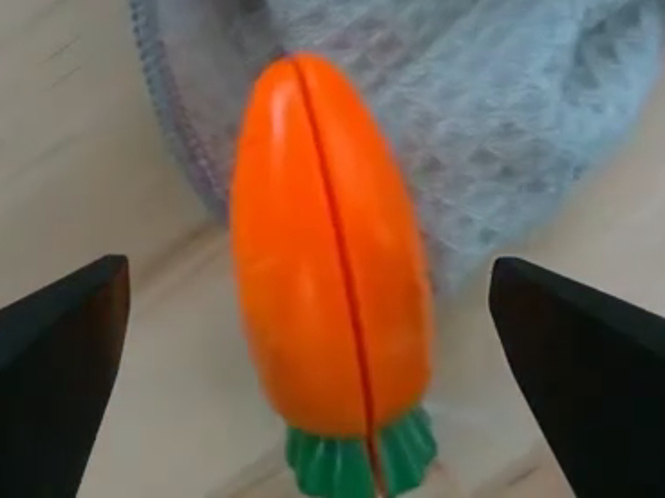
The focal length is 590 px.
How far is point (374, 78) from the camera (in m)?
0.125
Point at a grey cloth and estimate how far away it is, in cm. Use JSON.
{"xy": [436, 11], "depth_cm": 12.1}
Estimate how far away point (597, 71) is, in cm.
13.5
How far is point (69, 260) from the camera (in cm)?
15.3
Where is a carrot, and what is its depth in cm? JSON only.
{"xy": [329, 282], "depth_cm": 10.9}
